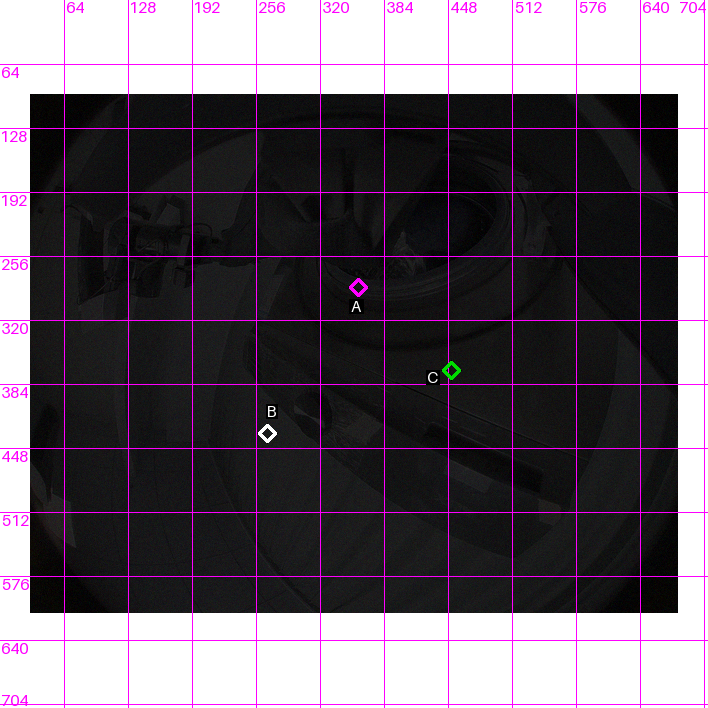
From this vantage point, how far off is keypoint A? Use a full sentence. The estimated depth of keypoint A from the camera is 9.1 inches.
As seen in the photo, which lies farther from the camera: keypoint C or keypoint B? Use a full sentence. Ranking keypoint C and keypoint B by depth, the farther comes out as keypoint B.
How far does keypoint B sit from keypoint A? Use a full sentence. distance from keypoint A to keypoint B is roughly 50.9 inches
